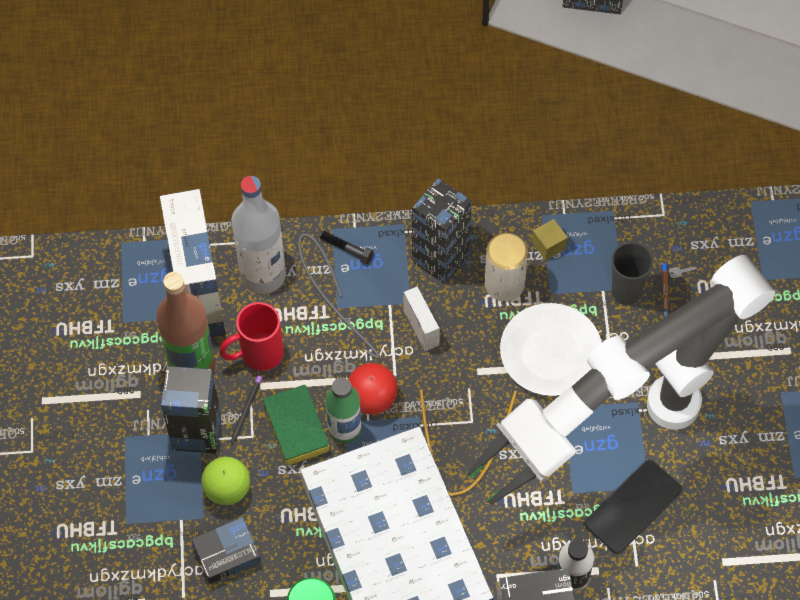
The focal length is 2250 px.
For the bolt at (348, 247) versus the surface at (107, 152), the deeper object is the surface at (107, 152).
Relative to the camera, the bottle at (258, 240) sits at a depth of 3.53 m.
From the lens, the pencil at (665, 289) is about 3.69 m away.
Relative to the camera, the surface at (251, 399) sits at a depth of 3.60 m.
